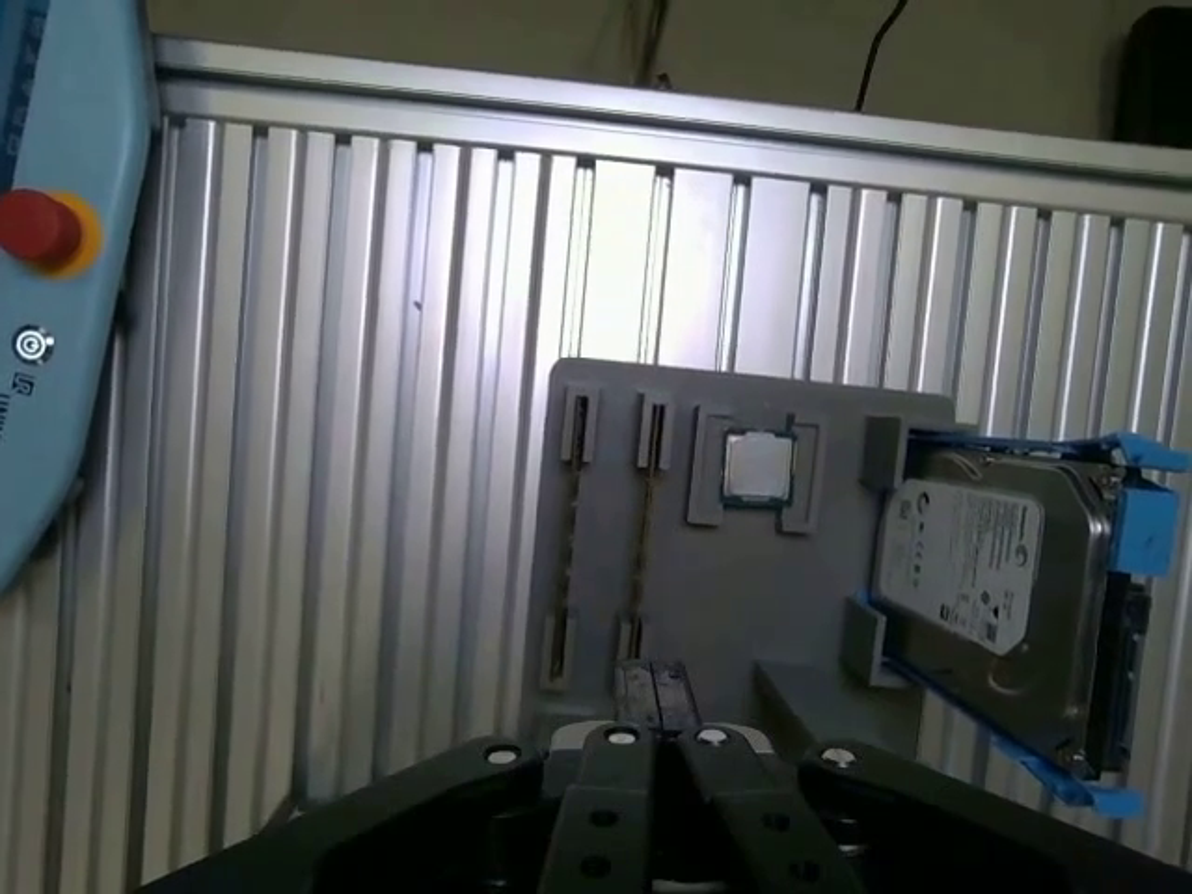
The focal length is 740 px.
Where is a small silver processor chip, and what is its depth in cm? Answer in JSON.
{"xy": [755, 468], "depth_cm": 35.5}
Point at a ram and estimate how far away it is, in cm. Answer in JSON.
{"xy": [643, 541], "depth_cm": 36.3}
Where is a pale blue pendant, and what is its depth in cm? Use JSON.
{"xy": [56, 280], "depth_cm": 31.8}
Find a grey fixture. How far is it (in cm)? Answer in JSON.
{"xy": [820, 617], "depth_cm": 37.2}
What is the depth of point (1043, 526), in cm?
25.1
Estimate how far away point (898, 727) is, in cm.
38.2
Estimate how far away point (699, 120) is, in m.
0.36
